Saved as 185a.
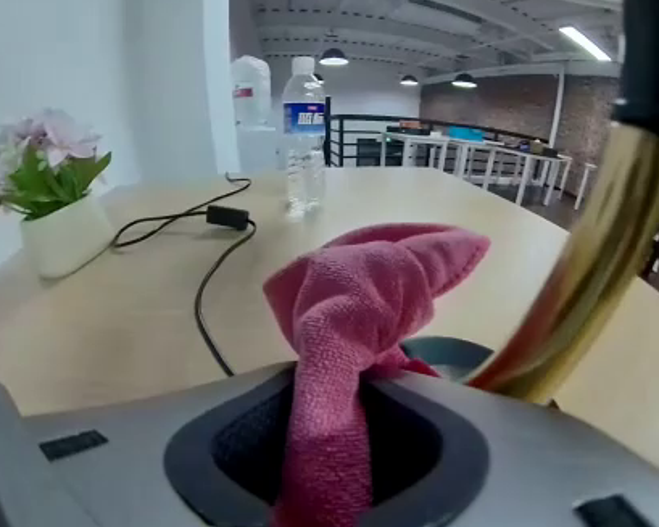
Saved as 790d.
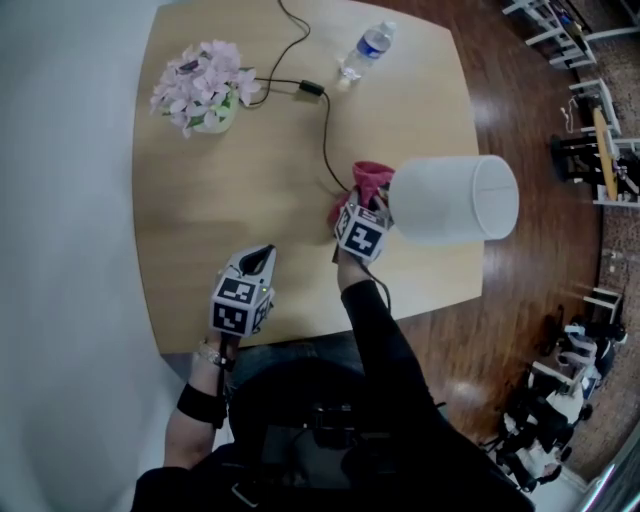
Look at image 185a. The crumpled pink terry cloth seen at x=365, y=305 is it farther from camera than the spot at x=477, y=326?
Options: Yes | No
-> No
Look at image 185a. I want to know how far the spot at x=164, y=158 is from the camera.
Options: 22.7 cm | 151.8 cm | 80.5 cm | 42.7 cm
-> 80.5 cm
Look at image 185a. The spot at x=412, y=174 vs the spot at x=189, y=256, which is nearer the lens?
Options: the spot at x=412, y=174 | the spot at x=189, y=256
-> the spot at x=189, y=256
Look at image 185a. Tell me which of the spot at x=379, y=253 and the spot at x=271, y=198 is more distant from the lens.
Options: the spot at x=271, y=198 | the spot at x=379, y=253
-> the spot at x=271, y=198
